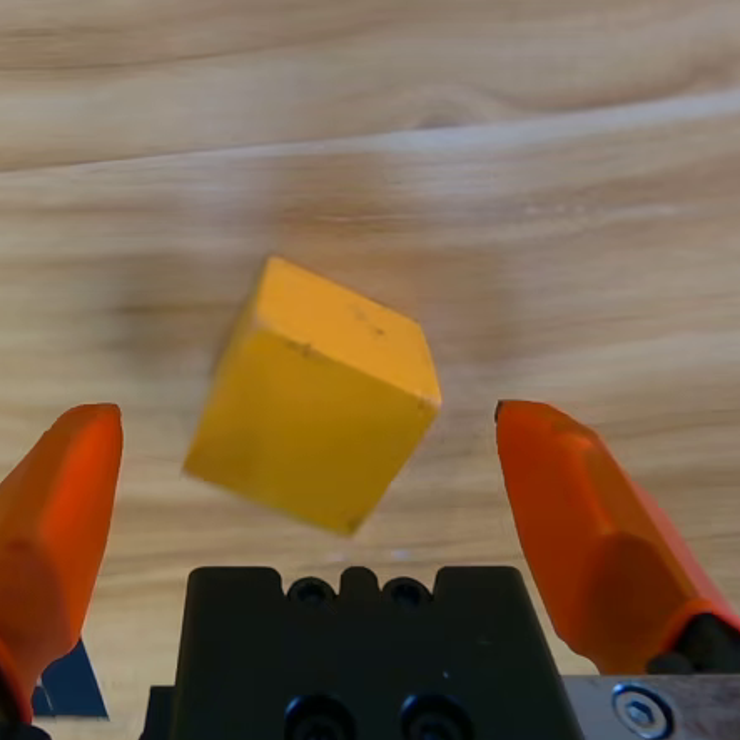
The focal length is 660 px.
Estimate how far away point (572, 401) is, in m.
0.166
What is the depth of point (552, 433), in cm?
12.2
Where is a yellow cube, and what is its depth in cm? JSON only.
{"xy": [318, 415], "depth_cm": 12.5}
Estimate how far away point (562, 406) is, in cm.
16.7
